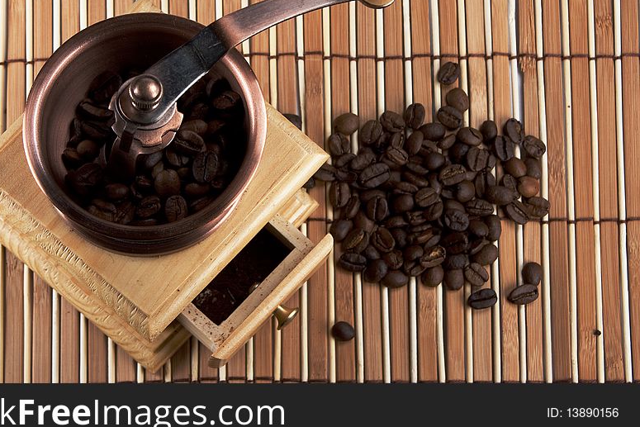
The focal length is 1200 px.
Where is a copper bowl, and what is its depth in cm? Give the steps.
Position in the image: (73, 87)
Edges: (77, 34), (197, 240)
Span in the image = √((197 - 77)² + (240 - 34)²) = 238 px
Actual span ≈ 8.3 cm
Depth = focal length × actual span / span in the image = 1200 × 8.3 / 238 = 41.8 cm
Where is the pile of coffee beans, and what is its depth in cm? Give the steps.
Position in the image: (431, 195)
Edges: (329, 195), (548, 203)
Span in the image = √((548 - 329)² + (203 - 195)²) = 219 px
Actual span ≈ 9.7 cm
Depth = focal length × actual span / span in the image = 1200 × 9.7 / 219 = 53.2 cm
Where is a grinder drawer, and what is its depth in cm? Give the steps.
Position in the image: (260, 302)
Edges: (201, 340), (328, 234)
Span in the image = √((328 - 201)² + (340 - 234)²) = 165 px
Actual span ≈ 6.5 cm
Depth = focal length × actual span / span in the image = 1200 × 6.5 / 165 = 47.3 cm
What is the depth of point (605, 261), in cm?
55.0
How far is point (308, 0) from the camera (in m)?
0.387
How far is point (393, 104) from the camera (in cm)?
54.9
